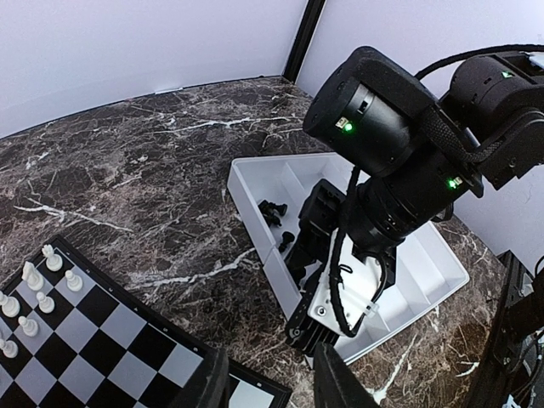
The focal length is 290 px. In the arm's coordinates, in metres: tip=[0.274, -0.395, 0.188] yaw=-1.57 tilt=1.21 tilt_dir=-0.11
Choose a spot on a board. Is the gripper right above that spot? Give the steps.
Board: at (103, 352)
Spot straight below the gripper: (216, 402)
Gap right in the picture: about -0.103 m
Gap up in the picture: about 0.025 m
Picture right, in the arm's axes = (cos(yaw), sin(yaw)) = (cos(-1.57), sin(-1.57)) = (0.001, -1.000)
Picture up, in the arm's axes = (-sin(yaw), cos(yaw)) = (1.000, 0.001)
Move = gap right * picture right + gap up * picture up = -0.103 * (0.001, -1.000) + 0.025 * (1.000, 0.001) = (0.025, 0.103) m
New position = tip + move = (0.274, -0.395) + (0.025, 0.103) = (0.299, -0.292) m
Length of the move = sqrt(0.025^2 + 0.103^2) = 0.106 m
Lined up (within 0.02 m)? 0.106 >= 0.02, so no
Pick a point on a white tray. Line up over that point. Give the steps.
White tray: at (431, 272)
Spot straight below the gripper: (216, 402)
Gap right in the picture: about 0.298 m
Gap up in the picture: about 0.167 m
Picture right, in the arm's axes = (cos(yaw), sin(yaw)) = (cos(-1.57), sin(-1.57)) = (0.001, -1.000)
Picture up, in the arm's axes = (-sin(yaw), cos(yaw)) = (1.000, 0.001)
Move = gap right * picture right + gap up * picture up = 0.298 * (0.001, -1.000) + 0.167 * (1.000, 0.001) = (0.167, -0.298) m
New position = tip + move = (0.274, -0.395) + (0.167, -0.298) = (0.441, -0.693) m
Length of the move = sqrt(0.167^2 + (-0.298)^2) = 0.342 m
Lined up before the move (within 0.02 m)? 0.342 >= 0.02, so no
